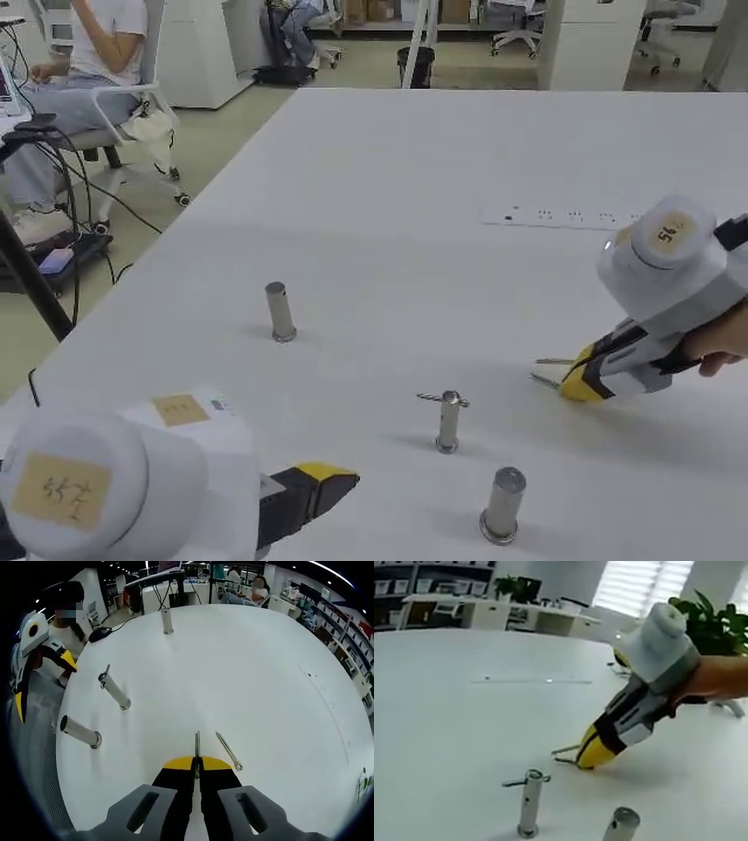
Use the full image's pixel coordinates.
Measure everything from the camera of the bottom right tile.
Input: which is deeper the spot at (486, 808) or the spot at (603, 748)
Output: the spot at (603, 748)
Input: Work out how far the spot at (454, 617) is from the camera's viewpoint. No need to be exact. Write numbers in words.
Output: four thousand one hundred seventy-seven millimetres
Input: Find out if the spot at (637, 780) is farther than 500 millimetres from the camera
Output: no
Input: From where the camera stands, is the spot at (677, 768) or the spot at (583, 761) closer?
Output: the spot at (583, 761)
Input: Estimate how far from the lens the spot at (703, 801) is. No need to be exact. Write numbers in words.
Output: three hundred five millimetres
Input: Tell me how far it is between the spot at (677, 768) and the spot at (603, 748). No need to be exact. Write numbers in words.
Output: one hundred fifty-five millimetres
